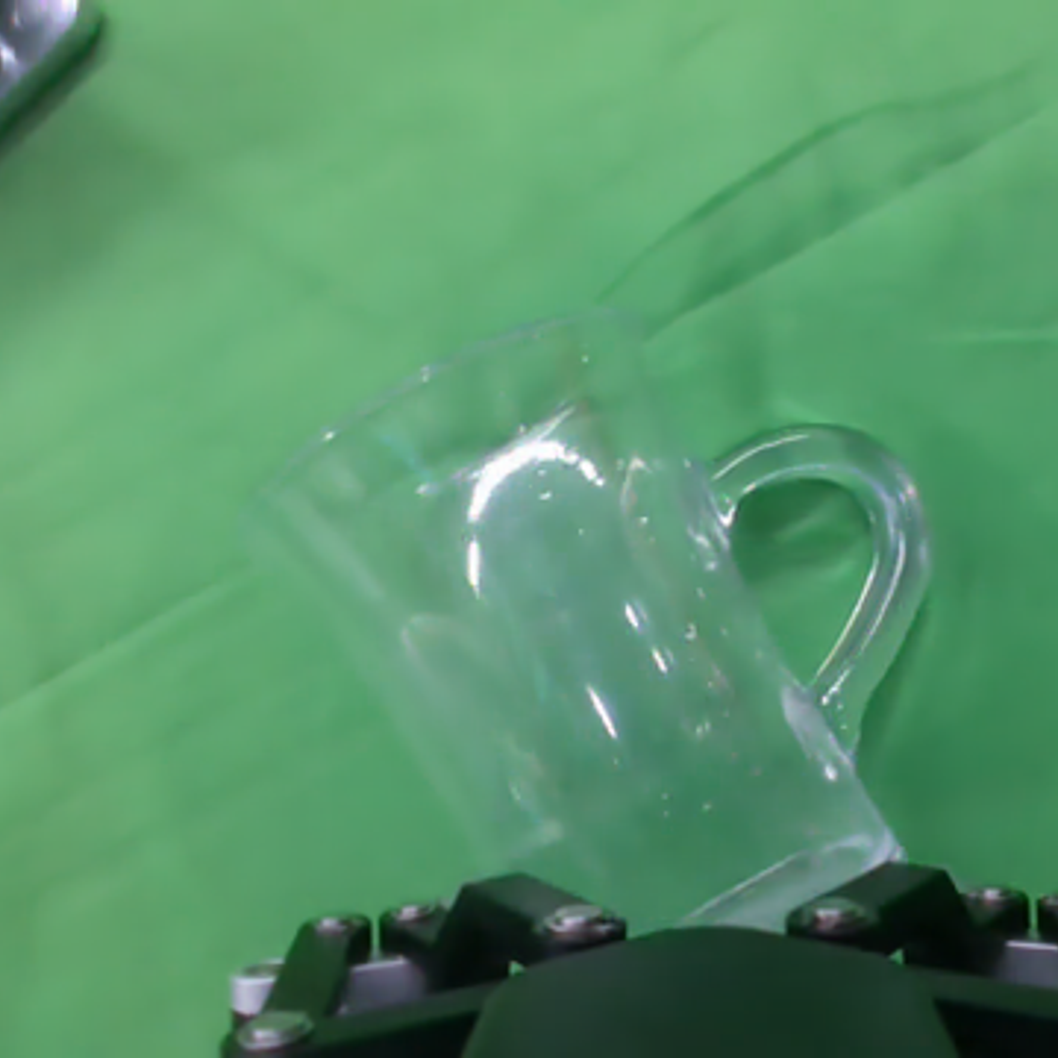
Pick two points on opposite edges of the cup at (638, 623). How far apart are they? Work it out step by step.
Actual size ≈ 12.7 cm
Opposite edges: (429, 772), (882, 451)
Size in the image = √((882 − 429)² + (772 − 451)²) = 555 px
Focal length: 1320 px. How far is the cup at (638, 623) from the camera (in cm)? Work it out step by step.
Depth = focal length × actual size / size in the image = 1320 × 12.7 / 555 = 30.2 cm
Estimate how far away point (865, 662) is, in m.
0.299
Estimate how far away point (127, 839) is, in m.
0.317
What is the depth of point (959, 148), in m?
0.311
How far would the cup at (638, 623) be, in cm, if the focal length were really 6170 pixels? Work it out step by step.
Depth = focal length × actual size / size in the image = 6170 × 12.7 / 555 = 141.2 cm
